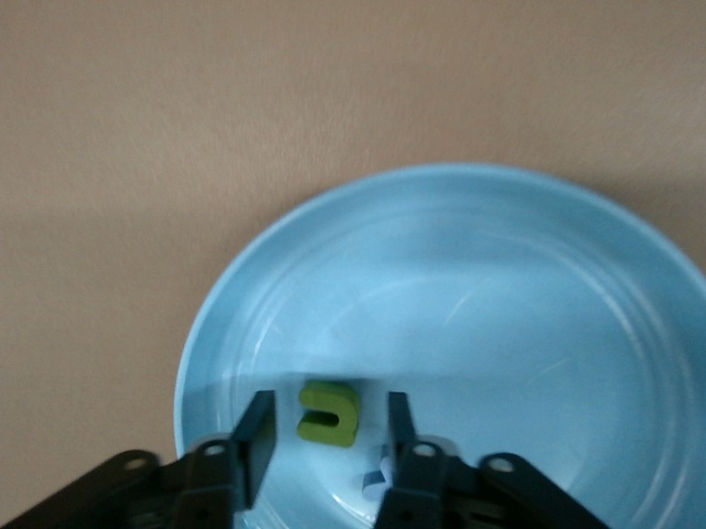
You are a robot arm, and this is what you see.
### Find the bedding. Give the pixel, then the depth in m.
Can't see any bedding.

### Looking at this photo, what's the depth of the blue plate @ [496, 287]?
About 0.158 m.

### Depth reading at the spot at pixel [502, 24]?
About 0.147 m.

